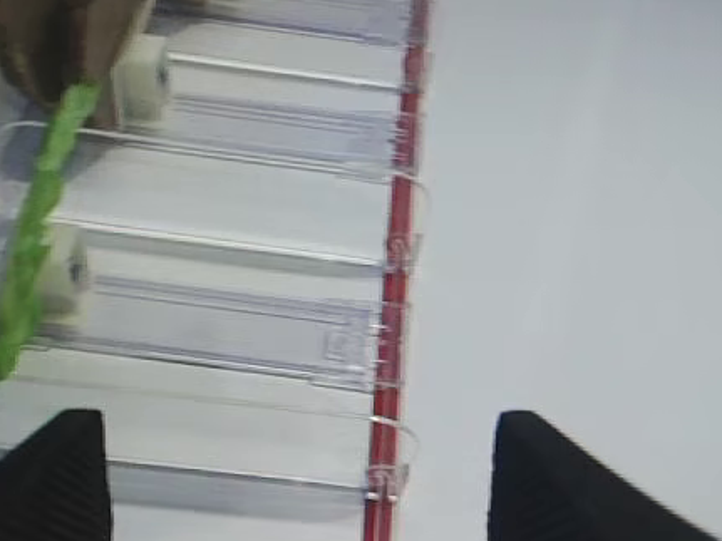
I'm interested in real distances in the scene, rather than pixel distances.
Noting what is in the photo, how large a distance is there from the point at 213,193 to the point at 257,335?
0.261 feet

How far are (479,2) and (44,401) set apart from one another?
13.10 inches

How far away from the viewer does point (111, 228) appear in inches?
13.90

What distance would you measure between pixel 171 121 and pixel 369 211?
10.9cm

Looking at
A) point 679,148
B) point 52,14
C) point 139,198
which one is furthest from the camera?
point 679,148

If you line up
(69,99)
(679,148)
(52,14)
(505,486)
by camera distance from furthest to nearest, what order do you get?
(679,148) → (52,14) → (69,99) → (505,486)

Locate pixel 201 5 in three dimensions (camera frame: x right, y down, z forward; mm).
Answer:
(-86, -144, 442)

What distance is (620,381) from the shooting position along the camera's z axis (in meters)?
0.337

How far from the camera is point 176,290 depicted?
1.108 feet

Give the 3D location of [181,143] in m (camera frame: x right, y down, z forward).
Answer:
(-0.086, -0.061, 0.389)

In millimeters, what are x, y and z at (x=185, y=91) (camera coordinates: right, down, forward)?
(-89, -91, 410)

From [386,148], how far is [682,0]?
0.230 meters

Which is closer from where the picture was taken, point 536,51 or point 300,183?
point 300,183

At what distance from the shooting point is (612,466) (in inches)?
12.34

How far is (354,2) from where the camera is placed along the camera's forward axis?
47.0 centimetres

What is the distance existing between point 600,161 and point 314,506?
9.04 inches

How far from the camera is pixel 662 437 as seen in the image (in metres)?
0.324

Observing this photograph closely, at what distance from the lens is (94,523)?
110 mm

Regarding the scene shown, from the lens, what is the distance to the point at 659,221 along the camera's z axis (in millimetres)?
394

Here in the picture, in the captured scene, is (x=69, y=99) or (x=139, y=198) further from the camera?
(x=139, y=198)

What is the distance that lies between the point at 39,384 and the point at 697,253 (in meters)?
0.290

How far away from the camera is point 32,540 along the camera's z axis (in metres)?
0.088

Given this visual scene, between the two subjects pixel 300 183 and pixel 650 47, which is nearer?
pixel 300 183
